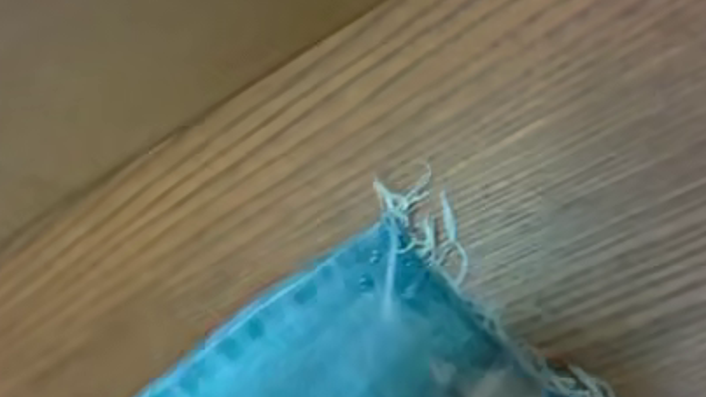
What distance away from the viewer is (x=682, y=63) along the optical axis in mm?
220

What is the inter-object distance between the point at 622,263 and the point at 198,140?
0.626 feet

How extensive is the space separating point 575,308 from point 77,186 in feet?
0.781

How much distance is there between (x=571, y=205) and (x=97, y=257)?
8.72 inches

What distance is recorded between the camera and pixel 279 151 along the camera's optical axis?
261 mm

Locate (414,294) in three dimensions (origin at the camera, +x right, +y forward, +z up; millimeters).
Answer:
(24, 226, -39)

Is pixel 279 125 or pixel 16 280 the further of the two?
pixel 16 280

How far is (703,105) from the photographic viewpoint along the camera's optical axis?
0.705 feet

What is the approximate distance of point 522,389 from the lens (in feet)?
0.682

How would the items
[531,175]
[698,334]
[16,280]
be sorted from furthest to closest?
[16,280] → [531,175] → [698,334]

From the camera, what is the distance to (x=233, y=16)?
228mm

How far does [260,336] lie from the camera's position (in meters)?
0.240

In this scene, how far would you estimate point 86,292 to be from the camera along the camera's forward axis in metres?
0.276

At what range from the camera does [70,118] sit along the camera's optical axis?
9.29 inches

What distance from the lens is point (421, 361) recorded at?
0.718 feet

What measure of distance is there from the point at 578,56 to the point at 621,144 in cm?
3.8

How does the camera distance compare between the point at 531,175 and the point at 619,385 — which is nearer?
the point at 619,385

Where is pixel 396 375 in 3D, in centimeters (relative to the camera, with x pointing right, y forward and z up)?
(1.7, 22.0, -6.9)

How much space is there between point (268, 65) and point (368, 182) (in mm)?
73

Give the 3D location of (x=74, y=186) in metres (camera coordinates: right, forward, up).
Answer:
(-0.142, 0.281, 0.006)

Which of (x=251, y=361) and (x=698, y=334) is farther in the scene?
(x=251, y=361)

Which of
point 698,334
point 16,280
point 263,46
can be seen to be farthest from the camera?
point 16,280
